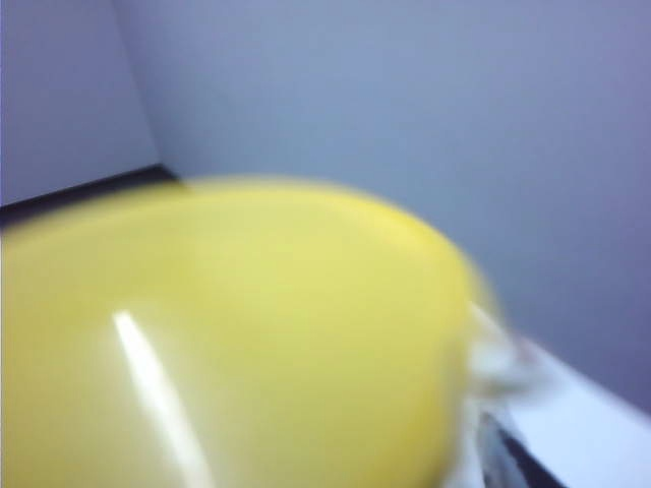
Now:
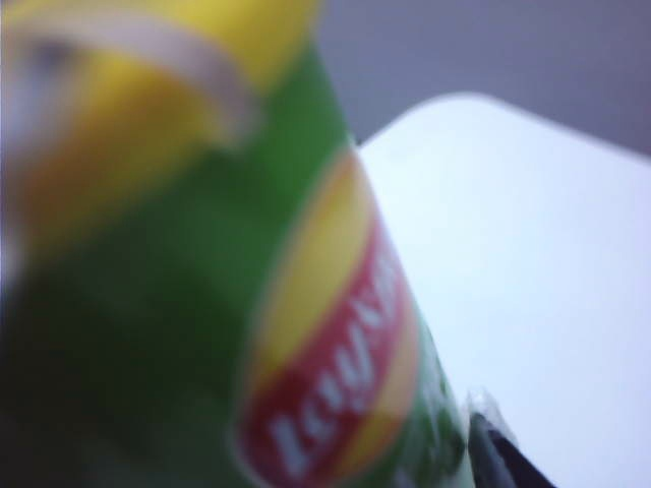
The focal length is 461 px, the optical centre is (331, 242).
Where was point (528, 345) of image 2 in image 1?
out of view
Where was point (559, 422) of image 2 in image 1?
out of view
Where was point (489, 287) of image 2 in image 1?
out of view
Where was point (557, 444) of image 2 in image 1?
out of view
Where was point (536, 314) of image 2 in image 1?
out of view
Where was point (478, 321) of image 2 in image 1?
out of view
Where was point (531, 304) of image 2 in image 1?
out of view
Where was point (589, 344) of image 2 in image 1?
out of view
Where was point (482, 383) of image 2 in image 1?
out of view
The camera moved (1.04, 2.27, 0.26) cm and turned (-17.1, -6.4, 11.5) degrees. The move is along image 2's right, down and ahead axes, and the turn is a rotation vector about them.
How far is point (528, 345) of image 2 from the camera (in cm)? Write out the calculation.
In image 1: out of view, so can't triangulate
Depth ≈ 22.5 cm
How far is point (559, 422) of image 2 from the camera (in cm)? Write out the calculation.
In image 1: out of view, so can't triangulate
Depth ≈ 19.6 cm
